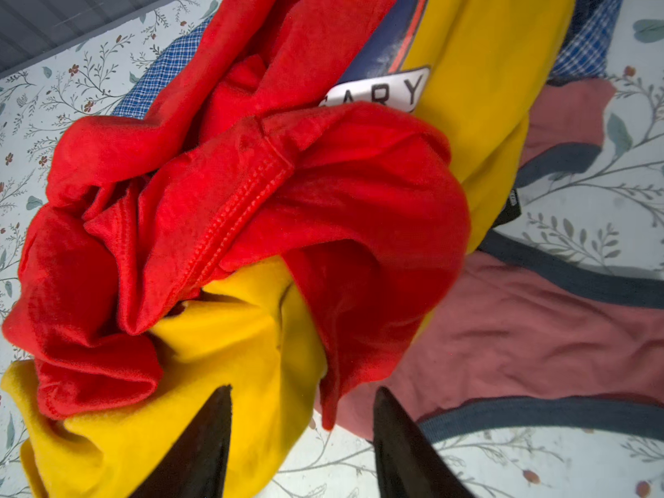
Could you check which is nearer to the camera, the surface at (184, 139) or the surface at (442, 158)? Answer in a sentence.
Pretty sure it's the surface at (442, 158).
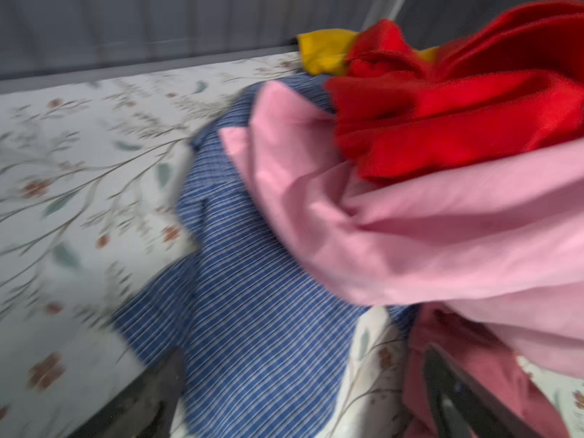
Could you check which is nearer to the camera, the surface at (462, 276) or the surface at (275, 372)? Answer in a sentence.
Pretty sure it's the surface at (462, 276).
